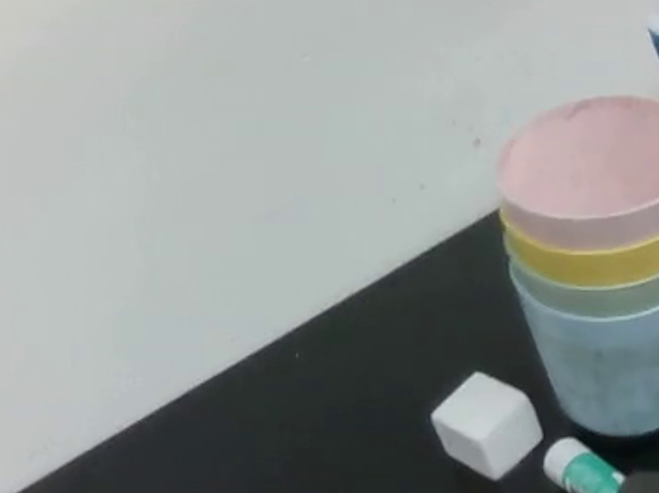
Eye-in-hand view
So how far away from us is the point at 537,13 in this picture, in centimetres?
The point at 537,13 sits about 69.3 cm away.
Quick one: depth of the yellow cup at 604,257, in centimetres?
Maybe 44.0 cm.
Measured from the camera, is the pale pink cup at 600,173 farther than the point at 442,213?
no
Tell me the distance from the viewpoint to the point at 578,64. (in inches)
Around 28.4 in.
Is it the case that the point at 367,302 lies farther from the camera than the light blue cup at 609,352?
yes
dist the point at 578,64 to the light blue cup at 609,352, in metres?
I'd say 0.288 m.
